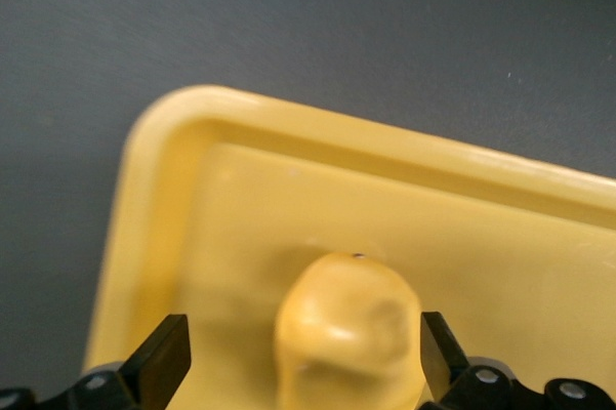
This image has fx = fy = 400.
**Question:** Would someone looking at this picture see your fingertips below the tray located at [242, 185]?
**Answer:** yes

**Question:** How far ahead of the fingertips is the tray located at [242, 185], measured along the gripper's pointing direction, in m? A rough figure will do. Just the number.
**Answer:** 0.04

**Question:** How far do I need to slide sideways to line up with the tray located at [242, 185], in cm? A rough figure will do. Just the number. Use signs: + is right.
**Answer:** -4

